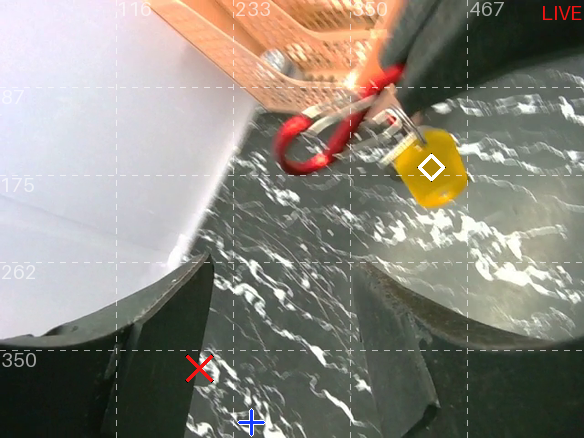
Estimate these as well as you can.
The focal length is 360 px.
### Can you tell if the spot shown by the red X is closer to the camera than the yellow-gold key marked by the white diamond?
nope

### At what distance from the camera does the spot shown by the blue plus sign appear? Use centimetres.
50.0

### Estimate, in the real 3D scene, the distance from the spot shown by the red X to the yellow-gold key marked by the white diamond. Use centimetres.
56.8

